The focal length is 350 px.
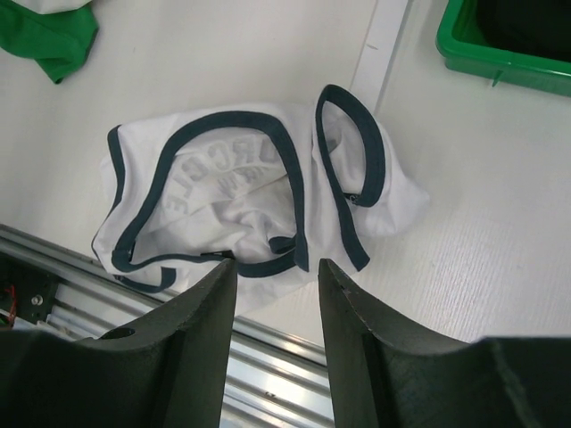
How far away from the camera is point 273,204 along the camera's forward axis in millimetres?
323

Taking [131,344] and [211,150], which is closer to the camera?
[131,344]

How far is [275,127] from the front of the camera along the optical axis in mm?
296

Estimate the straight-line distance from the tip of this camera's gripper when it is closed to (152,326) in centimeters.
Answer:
7.7

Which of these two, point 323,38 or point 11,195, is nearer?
point 323,38

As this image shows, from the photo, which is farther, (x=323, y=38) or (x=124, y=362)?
(x=323, y=38)

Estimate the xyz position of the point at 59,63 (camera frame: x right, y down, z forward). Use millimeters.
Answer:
(-307, -208, 469)

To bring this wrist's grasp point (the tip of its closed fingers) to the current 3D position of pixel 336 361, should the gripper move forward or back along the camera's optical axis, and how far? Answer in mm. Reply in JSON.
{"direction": "back", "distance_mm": 51}

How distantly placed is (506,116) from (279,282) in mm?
278

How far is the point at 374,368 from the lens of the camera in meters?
0.062

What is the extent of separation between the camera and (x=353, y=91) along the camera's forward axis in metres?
0.352

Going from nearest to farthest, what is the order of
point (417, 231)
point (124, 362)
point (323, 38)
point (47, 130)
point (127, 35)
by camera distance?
1. point (124, 362)
2. point (417, 231)
3. point (323, 38)
4. point (127, 35)
5. point (47, 130)

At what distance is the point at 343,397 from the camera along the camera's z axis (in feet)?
0.289

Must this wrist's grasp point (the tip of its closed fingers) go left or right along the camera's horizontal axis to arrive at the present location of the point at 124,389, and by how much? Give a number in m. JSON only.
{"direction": "left", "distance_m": 0.019}

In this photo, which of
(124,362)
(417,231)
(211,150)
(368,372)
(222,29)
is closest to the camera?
(124,362)

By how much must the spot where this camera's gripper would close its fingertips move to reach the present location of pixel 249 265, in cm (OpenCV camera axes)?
(-3.2, 2.8, 20.2)

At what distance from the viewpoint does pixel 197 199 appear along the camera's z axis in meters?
0.329

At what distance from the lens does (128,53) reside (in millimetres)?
449

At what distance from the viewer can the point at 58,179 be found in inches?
18.55

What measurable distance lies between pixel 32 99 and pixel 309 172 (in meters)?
0.451

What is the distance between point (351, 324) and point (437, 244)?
291 millimetres

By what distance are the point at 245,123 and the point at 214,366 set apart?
0.821ft

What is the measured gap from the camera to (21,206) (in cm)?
48.7

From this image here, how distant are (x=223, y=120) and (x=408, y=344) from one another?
0.959 feet

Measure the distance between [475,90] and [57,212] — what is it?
525 millimetres

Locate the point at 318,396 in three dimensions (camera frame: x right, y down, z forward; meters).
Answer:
(0.035, 0.188, 0.364)

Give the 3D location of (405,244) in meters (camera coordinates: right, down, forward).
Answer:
(0.120, 0.028, 0.348)
